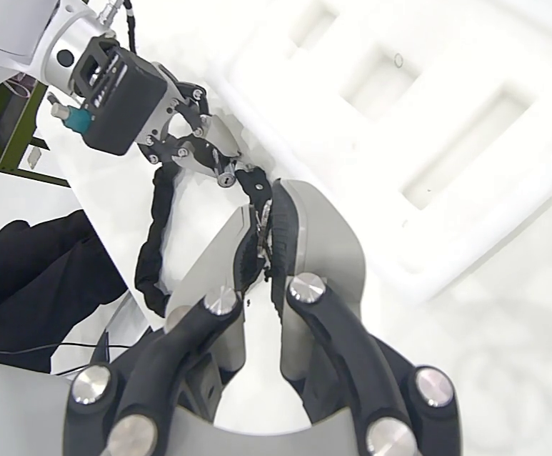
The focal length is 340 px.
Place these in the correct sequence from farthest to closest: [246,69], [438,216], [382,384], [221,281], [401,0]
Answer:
[246,69], [401,0], [438,216], [221,281], [382,384]

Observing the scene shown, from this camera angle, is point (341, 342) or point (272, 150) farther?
point (272, 150)

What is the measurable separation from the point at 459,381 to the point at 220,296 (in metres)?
0.24

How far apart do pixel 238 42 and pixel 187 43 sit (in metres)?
0.14

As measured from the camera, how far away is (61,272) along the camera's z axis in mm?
726

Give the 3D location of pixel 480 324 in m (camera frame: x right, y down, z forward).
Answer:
(0.147, 0.070, 0.243)

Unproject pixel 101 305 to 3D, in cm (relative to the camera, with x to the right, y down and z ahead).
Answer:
(-43.7, 19.2, 84.4)

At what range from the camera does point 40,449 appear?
1.302ft

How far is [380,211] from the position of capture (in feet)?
0.82

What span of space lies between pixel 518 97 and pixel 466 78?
3.6cm

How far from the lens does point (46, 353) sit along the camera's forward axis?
31.05 inches

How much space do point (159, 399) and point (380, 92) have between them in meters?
0.27

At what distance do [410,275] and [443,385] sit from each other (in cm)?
17.0

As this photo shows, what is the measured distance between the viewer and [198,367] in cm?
7.7

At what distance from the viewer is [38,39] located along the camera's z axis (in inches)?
10.59

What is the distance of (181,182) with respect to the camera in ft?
1.38

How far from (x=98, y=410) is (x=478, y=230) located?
0.724 ft

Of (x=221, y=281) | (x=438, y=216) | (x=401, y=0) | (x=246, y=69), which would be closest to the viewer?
(x=221, y=281)

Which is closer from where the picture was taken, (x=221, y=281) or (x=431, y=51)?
(x=221, y=281)

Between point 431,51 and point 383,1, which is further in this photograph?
point 383,1

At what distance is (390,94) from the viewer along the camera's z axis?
10.22 inches

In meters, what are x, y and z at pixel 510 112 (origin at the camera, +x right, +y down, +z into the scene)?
(0.154, -0.076, 0.211)

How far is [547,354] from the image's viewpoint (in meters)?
0.22
